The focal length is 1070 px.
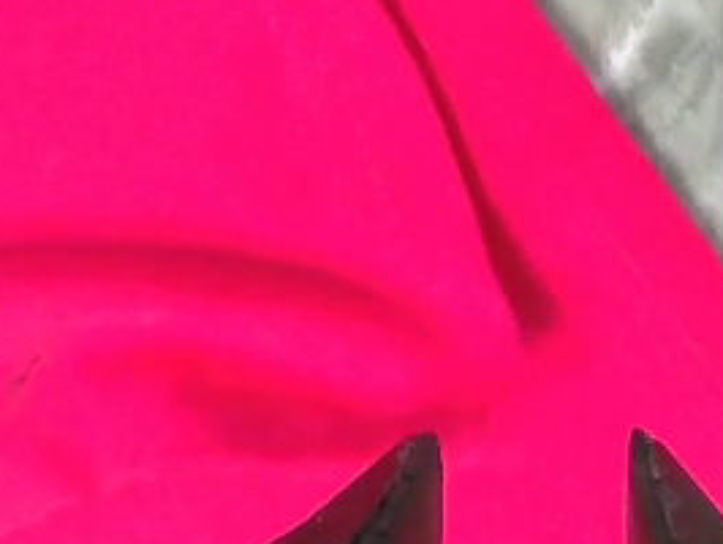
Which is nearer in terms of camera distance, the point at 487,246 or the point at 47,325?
the point at 487,246

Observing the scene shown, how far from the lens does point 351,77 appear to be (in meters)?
0.20

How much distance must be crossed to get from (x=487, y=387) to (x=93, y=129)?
0.09 meters

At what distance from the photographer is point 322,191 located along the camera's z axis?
0.21 meters

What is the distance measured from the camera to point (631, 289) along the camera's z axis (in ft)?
0.64

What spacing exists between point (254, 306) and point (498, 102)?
0.07 meters

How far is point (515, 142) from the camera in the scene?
0.628 ft

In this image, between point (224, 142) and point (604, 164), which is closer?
point (604, 164)

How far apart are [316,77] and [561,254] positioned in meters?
0.05

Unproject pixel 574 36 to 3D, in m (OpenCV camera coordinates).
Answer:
(0.037, -0.040, 0.183)

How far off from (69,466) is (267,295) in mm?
68

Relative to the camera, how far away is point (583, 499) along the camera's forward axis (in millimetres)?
216

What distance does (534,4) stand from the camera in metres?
0.18

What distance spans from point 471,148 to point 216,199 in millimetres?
51

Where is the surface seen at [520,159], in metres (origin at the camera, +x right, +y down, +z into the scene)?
(0.029, -0.020, 0.192)

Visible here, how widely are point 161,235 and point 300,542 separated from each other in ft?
0.40

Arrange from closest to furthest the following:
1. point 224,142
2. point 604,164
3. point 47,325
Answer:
1. point 604,164
2. point 224,142
3. point 47,325

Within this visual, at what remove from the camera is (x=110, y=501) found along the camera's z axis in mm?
250

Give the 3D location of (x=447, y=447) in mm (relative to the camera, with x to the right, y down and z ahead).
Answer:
(18, 36, 220)

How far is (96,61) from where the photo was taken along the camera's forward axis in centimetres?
20.9

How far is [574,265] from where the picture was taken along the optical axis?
0.20 m

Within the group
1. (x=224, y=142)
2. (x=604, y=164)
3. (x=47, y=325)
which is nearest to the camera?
(x=604, y=164)
